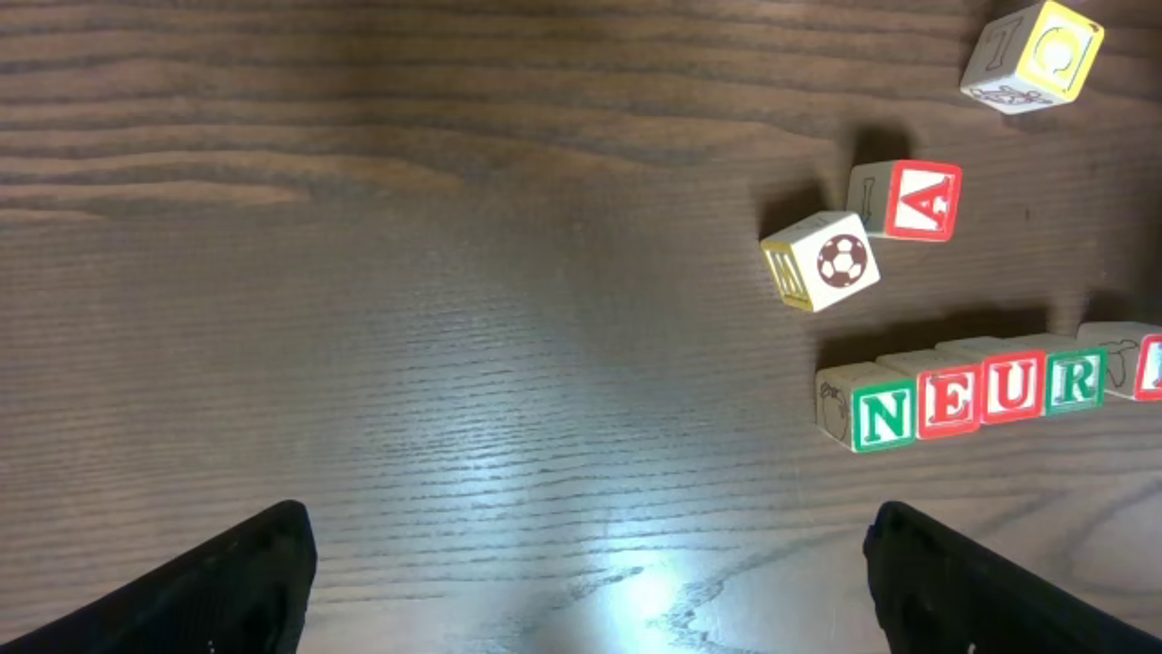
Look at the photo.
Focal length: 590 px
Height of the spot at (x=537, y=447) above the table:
0 centimetres.
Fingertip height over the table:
16 centimetres.
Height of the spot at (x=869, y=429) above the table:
3 centimetres.
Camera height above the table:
25 centimetres.
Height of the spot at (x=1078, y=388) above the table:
3 centimetres.
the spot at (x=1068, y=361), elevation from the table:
3 centimetres.
